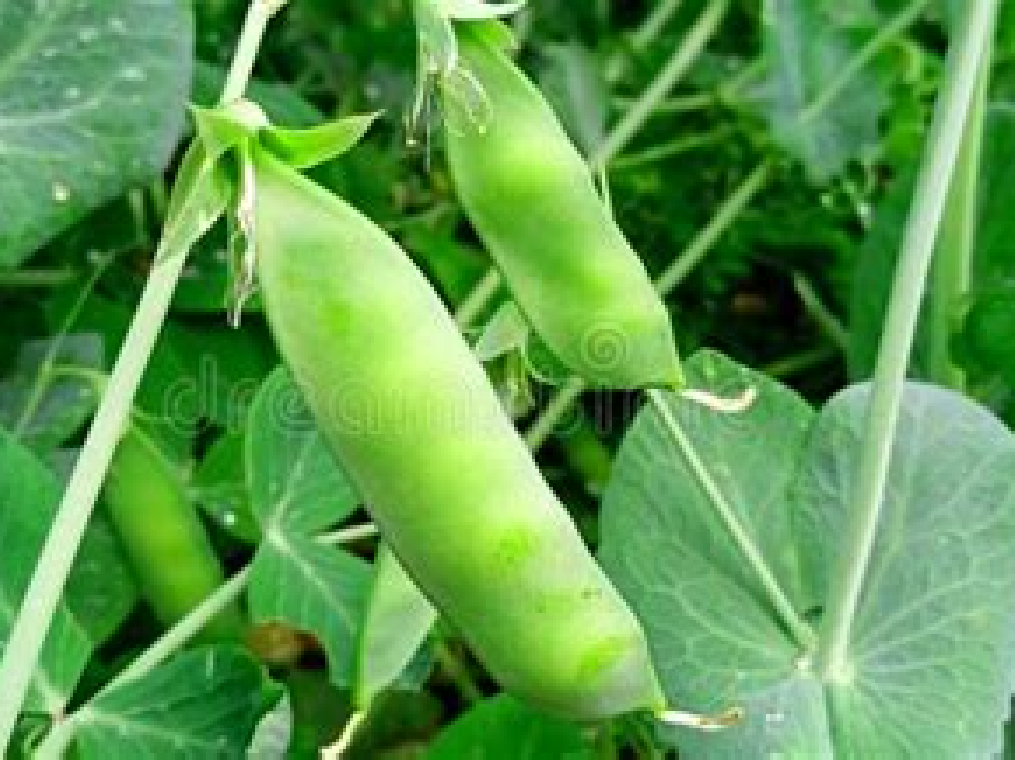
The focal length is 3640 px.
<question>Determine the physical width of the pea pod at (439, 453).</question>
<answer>0.7 inches</answer>
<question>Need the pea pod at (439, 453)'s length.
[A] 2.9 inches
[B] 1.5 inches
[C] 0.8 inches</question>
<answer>A</answer>
